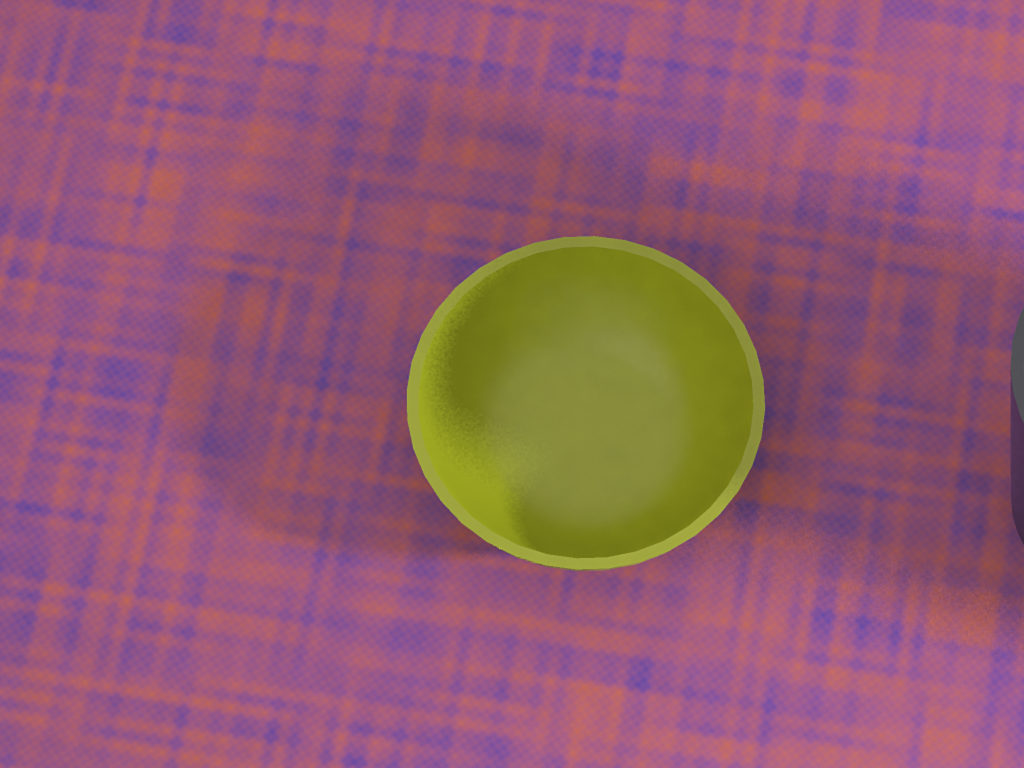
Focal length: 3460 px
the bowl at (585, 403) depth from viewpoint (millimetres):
926
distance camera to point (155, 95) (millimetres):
966
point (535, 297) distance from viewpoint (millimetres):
924
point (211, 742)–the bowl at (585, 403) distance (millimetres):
135
